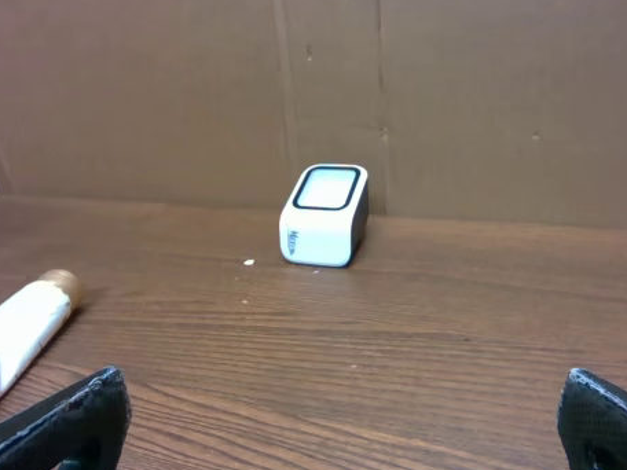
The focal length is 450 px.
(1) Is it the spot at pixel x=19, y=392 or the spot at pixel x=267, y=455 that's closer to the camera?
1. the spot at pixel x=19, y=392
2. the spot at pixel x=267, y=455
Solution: 2
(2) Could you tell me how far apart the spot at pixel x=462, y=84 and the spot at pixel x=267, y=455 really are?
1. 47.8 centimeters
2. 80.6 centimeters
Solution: 1
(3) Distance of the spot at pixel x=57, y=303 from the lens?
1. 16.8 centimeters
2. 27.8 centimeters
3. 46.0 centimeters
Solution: 3
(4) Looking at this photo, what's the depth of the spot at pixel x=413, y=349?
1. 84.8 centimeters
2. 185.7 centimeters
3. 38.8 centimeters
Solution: 3
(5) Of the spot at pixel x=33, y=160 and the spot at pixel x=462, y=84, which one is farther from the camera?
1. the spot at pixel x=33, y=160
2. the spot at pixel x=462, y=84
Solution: 1
